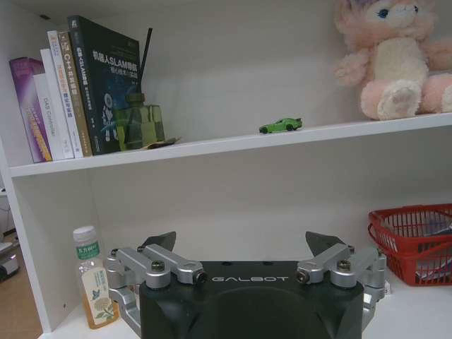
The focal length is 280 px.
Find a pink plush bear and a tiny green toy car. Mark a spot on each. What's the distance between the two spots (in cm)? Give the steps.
Pink plush bear: at (395, 57), depth ≈ 51.7 cm
Tiny green toy car: at (280, 126), depth ≈ 51.7 cm
Offset in the image plane ≈ 25.4 cm
Depth offset = 51.7 - 51.7 = 0.0 cm
Total distance = √(offset in the image plane² + depth offset²) = √(25.4² + 0.0²) = 25.4 cm
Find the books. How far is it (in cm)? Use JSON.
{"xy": [71, 87], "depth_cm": 52.7}
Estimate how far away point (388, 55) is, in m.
0.523
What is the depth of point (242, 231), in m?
0.742
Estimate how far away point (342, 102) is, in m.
0.664
